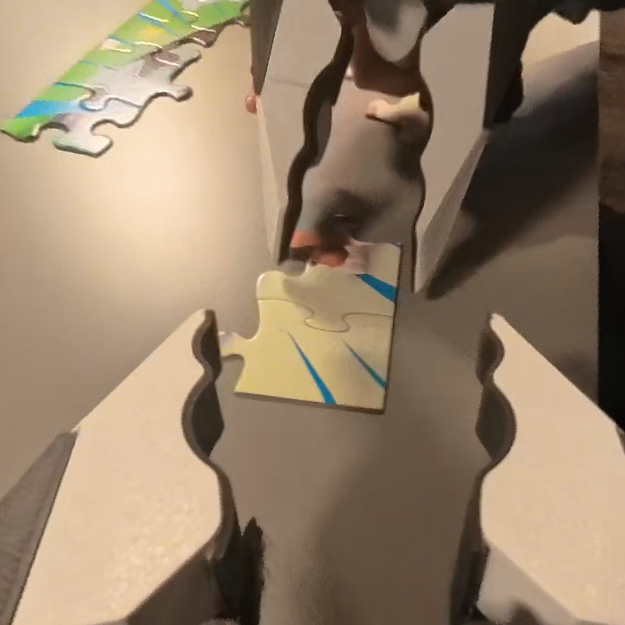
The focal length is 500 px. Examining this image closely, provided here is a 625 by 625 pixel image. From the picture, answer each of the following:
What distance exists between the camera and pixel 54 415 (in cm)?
19.1

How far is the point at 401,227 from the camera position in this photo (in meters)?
0.243

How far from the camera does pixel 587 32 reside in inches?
13.60

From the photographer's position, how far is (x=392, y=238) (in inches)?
9.40

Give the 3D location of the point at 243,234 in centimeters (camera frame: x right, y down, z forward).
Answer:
(-3.0, -3.4, 24.3)

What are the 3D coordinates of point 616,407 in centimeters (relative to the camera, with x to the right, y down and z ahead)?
(17.6, 5.5, 26.8)

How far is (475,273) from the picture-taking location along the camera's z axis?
224mm

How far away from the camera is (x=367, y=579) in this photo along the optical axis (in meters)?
0.150

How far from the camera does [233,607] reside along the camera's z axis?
5.66 inches

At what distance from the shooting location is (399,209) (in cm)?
25.0
